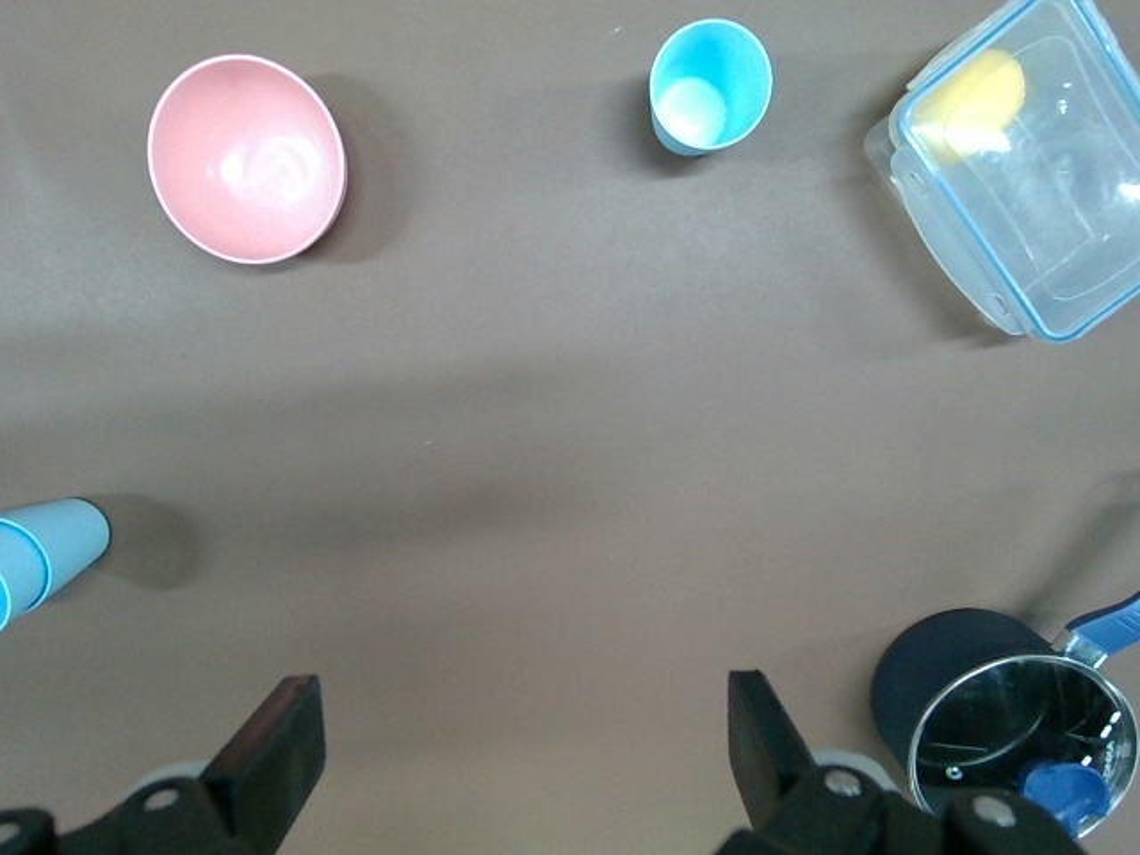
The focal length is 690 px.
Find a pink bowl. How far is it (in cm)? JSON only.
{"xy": [243, 143], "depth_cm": 49.7}
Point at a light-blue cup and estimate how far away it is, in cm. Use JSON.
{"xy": [709, 79], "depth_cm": 49.1}
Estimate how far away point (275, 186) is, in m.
0.508
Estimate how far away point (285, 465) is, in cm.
56.2
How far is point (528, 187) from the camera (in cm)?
51.8
